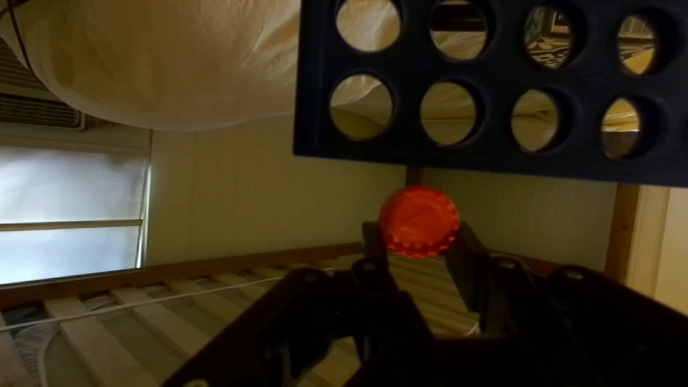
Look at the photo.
Question: Distance of point [219, 221] from the lens?
Answer: around 142.3 cm

Question: Compare the orange chip seen at [420, 219] with point [83, 184]: which one is closer to the camera?
Answer: the orange chip seen at [420, 219]

Question: Am I right that point [209, 323] is closer to the camera than the board seen at [498, 75], or not? Return a boolean.
Answer: false

Question: Point [81, 150] is how far from the camera?
Answer: around 109.7 cm

Question: Who's farther from the camera here, point [213, 270] or point [64, 149]?
Answer: point [213, 270]

Question: Please tell me the depth of point [51, 35] as seen from the camera.
Answer: around 46.7 cm

